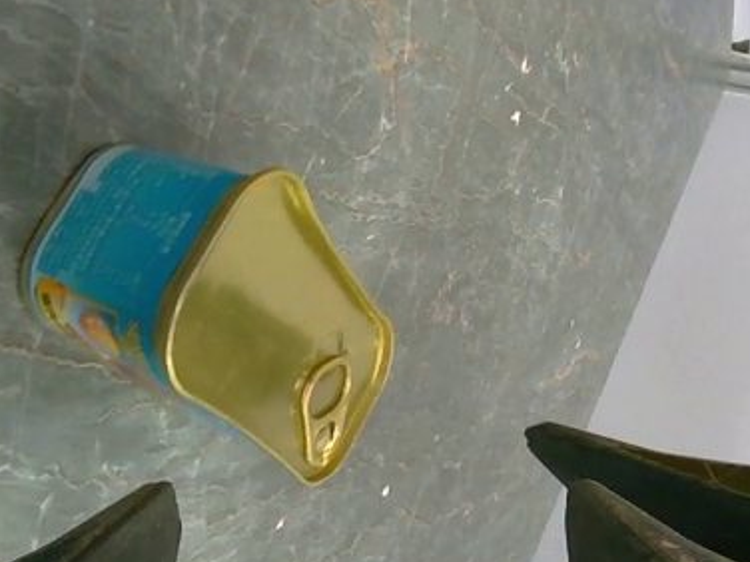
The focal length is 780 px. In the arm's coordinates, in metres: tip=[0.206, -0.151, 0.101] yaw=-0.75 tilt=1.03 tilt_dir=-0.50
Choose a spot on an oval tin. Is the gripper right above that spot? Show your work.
Oval tin: pixel (200, 278)
Spot straight below the gripper: (107, 381)
Gap right in the picture ≈ 0.011 m
Gap up in the picture ≈ 0.028 m
Picture right, in the arm's axes = (cos(yaw), sin(yaw)) = (cos(-0.75), sin(-0.75)) = (0.732, -0.682)
Picture up, in the arm's axes = (-sin(yaw), cos(yaw)) = (0.682, 0.732)
Move = gap right × picture right + gap up × picture up = 0.011 × (0.732, -0.682) + 0.028 × (0.682, 0.732) = (0.027, 0.013) m
Target = tip + move = (0.206, -0.151) + (0.027, 0.013) = (0.233, -0.138) m
Distance to move = √(0.027² + 0.013²) = 0.030 m
Lined up (within 0.02 m)? 0.030 ≥ 0.02, so no
